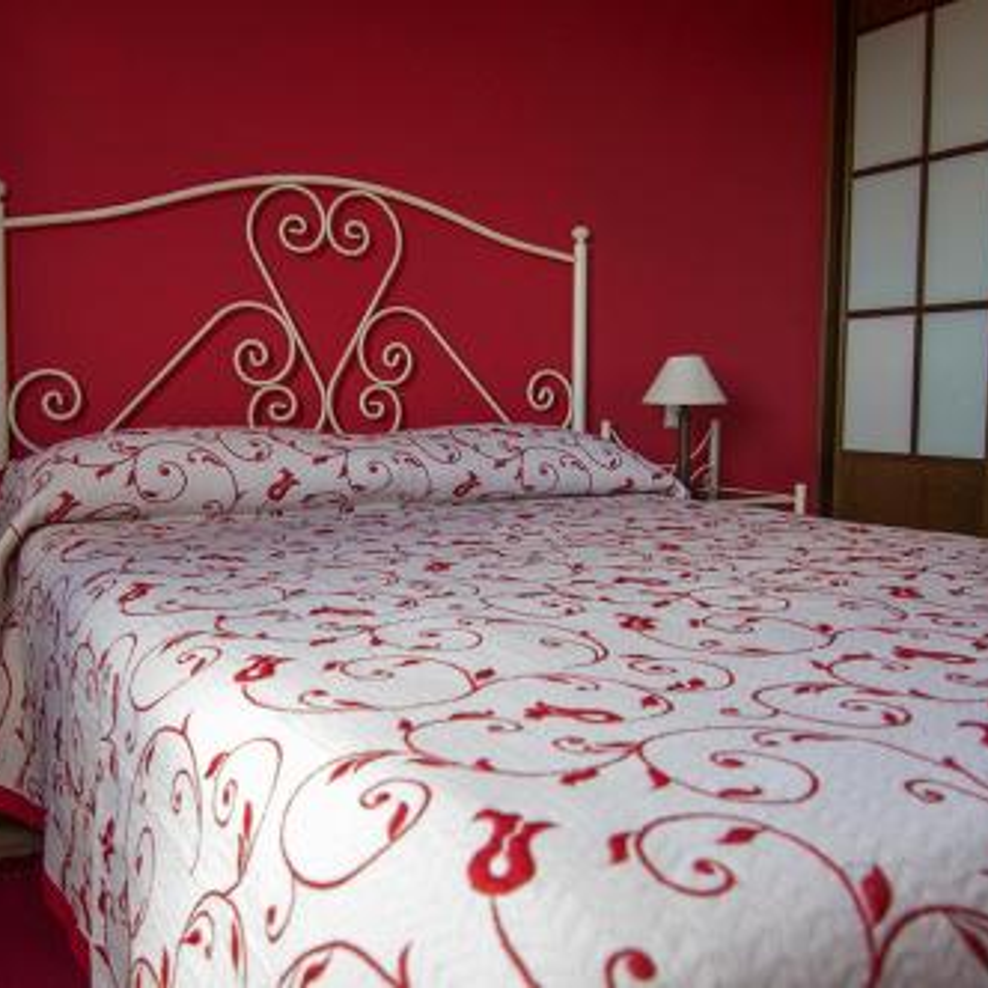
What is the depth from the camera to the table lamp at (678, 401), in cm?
291.4
